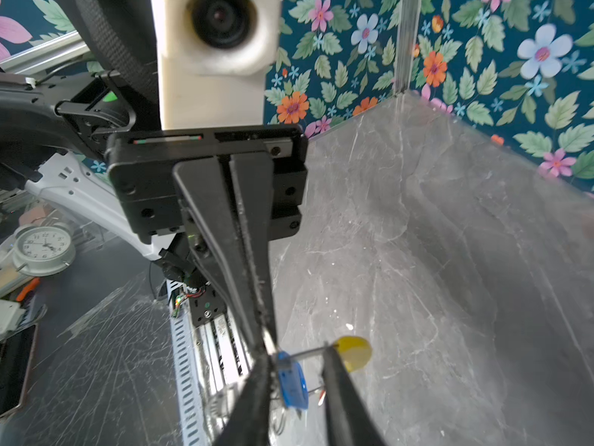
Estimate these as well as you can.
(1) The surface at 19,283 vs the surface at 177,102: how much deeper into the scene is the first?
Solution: 53 cm
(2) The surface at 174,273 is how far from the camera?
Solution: 46 cm
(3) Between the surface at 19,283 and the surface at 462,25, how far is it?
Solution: 124 cm
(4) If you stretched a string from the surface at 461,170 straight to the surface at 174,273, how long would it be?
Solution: 65 cm
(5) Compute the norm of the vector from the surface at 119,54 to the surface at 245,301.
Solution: 16 cm
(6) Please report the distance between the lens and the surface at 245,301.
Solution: 10 cm
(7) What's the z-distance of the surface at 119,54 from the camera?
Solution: 15 cm
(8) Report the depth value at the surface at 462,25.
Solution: 60 cm
